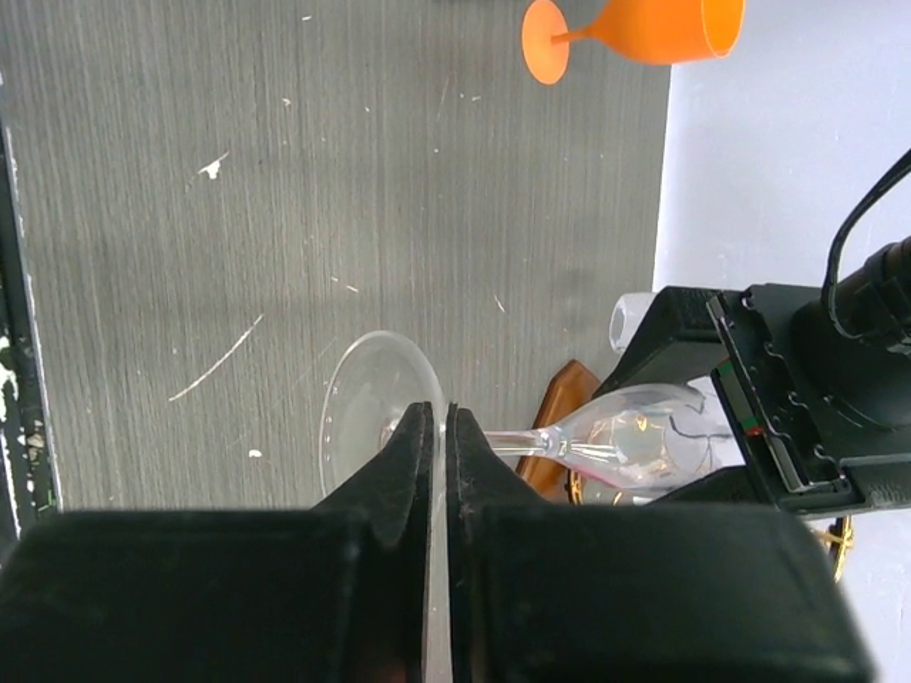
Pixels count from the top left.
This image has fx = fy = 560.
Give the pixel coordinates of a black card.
not found
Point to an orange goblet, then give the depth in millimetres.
(x=648, y=29), 434 millimetres
